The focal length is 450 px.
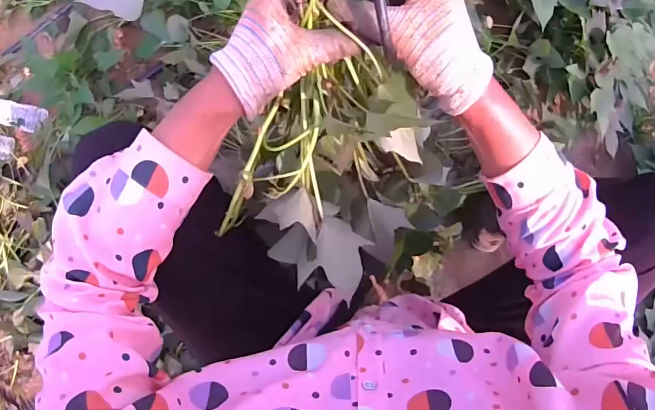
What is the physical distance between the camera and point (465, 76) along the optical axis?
305 millimetres

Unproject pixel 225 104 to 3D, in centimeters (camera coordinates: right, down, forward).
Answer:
(-7.6, -7.6, 32.4)

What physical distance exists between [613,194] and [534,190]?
33.8 centimetres

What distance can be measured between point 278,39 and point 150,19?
57.5 cm

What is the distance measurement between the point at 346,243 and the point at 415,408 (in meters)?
0.17

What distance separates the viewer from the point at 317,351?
36.0 cm

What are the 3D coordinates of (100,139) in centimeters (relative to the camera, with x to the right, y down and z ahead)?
(-21.5, -6.0, 38.1)

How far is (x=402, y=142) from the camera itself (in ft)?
1.24

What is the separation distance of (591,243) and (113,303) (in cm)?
39.5

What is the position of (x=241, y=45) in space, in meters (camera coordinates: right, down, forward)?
(-0.063, -0.119, 0.313)

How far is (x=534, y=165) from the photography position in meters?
0.33

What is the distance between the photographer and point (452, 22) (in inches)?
11.56

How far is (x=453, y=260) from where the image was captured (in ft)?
2.84

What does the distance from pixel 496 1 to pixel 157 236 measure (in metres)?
0.98

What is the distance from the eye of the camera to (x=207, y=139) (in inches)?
13.22

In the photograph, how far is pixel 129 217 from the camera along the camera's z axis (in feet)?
1.06

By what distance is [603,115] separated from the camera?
80.0cm
